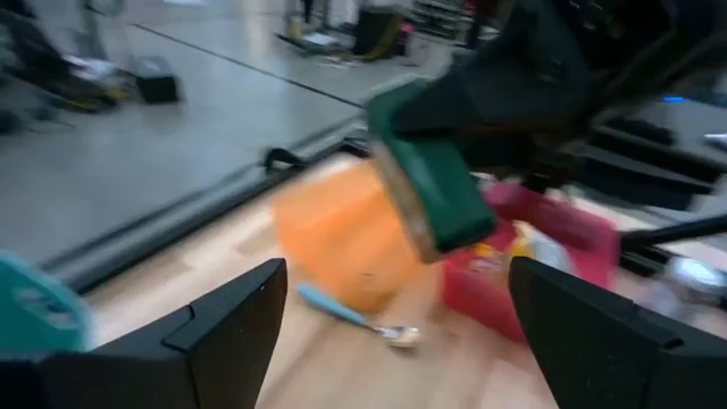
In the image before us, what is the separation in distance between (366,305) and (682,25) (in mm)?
380

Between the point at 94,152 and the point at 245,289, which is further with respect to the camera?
the point at 94,152

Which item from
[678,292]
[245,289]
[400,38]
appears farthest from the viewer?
[400,38]

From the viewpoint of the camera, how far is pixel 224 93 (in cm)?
302.3

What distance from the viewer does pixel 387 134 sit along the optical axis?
169mm

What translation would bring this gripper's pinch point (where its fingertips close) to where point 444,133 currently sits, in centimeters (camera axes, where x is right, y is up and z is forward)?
(2.5, 5.2, 5.4)

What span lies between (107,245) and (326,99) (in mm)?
2168

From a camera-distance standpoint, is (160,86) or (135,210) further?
(160,86)

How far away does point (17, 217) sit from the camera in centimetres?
162.3

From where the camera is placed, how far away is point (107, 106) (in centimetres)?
258.6

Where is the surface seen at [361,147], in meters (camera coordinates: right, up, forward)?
(-0.010, 0.123, 0.746)

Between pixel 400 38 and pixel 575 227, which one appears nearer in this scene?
pixel 575 227

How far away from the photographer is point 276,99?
121.62 inches

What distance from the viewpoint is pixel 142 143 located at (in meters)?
2.26

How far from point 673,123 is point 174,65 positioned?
3689 millimetres

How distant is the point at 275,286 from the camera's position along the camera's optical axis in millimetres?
95

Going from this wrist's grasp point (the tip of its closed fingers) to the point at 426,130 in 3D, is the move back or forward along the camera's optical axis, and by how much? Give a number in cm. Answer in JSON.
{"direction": "forward", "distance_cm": 5.3}

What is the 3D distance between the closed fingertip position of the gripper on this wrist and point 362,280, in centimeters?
37.2

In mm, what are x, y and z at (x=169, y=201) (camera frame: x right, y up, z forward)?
(-990, 31, 1841)

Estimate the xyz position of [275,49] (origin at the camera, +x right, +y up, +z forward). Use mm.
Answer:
(-973, 1690, 3907)

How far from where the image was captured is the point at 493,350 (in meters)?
0.41

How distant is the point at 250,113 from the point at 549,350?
9.787ft

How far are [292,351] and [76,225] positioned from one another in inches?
68.72

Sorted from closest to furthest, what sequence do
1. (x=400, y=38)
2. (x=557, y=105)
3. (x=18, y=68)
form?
1. (x=557, y=105)
2. (x=18, y=68)
3. (x=400, y=38)

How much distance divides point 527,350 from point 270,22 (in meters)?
4.82

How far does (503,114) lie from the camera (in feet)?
0.50

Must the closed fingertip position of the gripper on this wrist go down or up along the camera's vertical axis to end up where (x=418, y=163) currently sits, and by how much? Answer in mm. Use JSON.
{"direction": "up", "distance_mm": 39}
